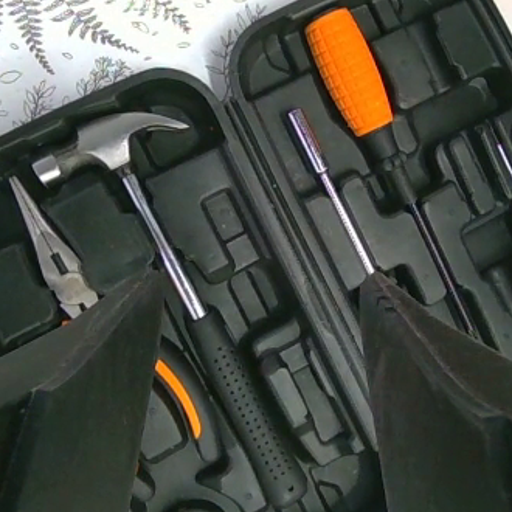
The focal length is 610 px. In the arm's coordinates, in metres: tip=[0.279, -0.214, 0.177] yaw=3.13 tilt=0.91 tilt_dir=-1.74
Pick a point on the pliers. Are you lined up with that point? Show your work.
Pliers: pixel (61, 267)
Spot straight below the gripper: (204, 255)
Gap right in the image ≈ -0.066 m
Gap up in the image ≈ -0.006 m
Image right, in the arm's axes = (cos(yaw), sin(yaw)) = (cos(3.13), sin(3.13)) = (-1.000, 0.012)
Image up, in the arm's axes = (-sin(yaw), cos(yaw)) = (-0.012, -1.000)
Move = gap right × image right + gap up × image up = -0.066 × (-1.000, 0.012) + (-0.006) × (-0.012, -1.000) = (0.066, 0.005) m
Goal = tip + move = (0.279, -0.214) + (0.066, 0.005) = (0.345, -0.209) m
Length of the move = √(0.066² + 0.005²) = 0.066 m
Lined up (within 0.02 m)? 0.066 ≥ 0.02, so no
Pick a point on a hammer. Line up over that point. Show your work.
Hammer: pixel (103, 143)
Spot straight below the gripper: (204, 255)
Gap right in the image ≈ -0.048 m
Gap up in the image ≈ 0.051 m
Image right, in the arm's axes = (cos(yaw), sin(yaw)) = (cos(3.13), sin(3.13)) = (-1.000, 0.012)
Image up, in the arm's axes = (-sin(yaw), cos(yaw)) = (-0.012, -1.000)
Move = gap right × image right + gap up × image up = -0.048 × (-1.000, 0.012) + 0.051 × (-0.012, -1.000) = (0.047, -0.052) m
Goal = tip + move = (0.279, -0.214) + (0.047, -0.052) = (0.326, -0.266) m
Length of the move = √(0.047² + (-0.052)²) = 0.070 m
Lined up before the move (within 0.02 m)? 0.070 ≥ 0.02, so no
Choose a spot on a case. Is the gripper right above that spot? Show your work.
Case: pixel (244, 210)
Spot straight below the gripper: (204, 255)
Gap right in the image ≈ 0.019 m
Gap up in the image ≈ 0.021 m
Image right, in the arm's axes = (cos(yaw), sin(yaw)) = (cos(3.13), sin(3.13)) = (-1.000, 0.012)
Image up, in the arm's axes = (-sin(yaw), cos(yaw)) = (-0.012, -1.000)
Move = gap right × image right + gap up × image up = 0.019 × (-1.000, 0.012) + 0.021 × (-0.012, -1.000) = (-0.019, -0.021) m
Goal = tip + move = (0.279, -0.214) + (-0.019, -0.021) = (0.260, -0.235) m
Length of the move = √((-0.019)² + (-0.021)²) = 0.028 m
Lined up (within 0.02 m)? 0.028 ≥ 0.02, so no
